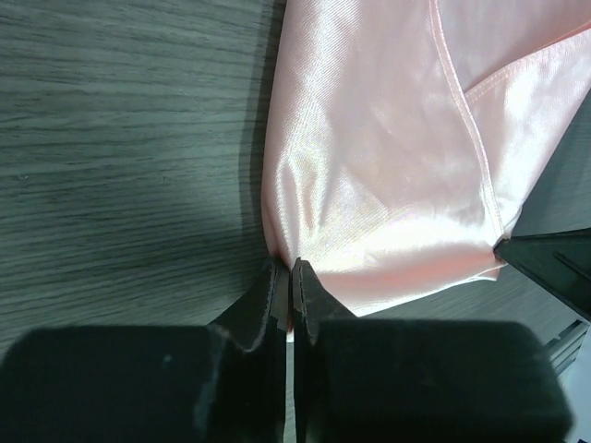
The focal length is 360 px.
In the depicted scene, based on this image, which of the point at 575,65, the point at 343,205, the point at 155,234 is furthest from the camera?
the point at 575,65

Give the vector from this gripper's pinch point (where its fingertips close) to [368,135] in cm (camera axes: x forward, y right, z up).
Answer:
(1.0, 3.5, 5.7)

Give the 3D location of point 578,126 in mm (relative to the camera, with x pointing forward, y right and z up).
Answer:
(308, 242, 83)

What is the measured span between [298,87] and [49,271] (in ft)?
0.32

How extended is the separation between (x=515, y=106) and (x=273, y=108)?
6.97 inches

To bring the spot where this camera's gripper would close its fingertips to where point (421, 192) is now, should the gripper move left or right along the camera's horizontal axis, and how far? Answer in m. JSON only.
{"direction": "right", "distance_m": 0.070}

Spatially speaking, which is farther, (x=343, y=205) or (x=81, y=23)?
(x=343, y=205)

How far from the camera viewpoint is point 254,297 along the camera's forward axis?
0.325 ft

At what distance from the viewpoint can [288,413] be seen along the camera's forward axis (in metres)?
0.20

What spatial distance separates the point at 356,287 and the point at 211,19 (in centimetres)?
13.1

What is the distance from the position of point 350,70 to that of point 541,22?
6.20 inches

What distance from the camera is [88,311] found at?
11.4 centimetres

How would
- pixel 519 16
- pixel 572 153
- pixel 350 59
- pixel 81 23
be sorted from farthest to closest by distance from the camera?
pixel 572 153
pixel 519 16
pixel 350 59
pixel 81 23

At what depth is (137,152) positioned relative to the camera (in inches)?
4.23

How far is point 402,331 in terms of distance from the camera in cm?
3.4

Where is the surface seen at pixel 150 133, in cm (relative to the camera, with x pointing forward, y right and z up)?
(10.8, -4.4, 2.7)

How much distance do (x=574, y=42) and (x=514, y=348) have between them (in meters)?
0.30

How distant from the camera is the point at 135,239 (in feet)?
0.38

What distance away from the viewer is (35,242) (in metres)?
0.10

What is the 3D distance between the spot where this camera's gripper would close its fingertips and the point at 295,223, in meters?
0.02

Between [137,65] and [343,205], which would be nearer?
[137,65]

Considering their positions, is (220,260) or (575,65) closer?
(220,260)

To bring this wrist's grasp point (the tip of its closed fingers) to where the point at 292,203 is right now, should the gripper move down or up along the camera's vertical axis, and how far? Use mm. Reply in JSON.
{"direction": "up", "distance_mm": 26}

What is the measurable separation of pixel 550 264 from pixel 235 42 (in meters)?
0.26

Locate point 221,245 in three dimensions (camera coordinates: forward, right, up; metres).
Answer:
(0.135, -0.028, -0.008)

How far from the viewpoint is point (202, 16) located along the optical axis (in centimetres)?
10.6

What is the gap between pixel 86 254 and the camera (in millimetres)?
108
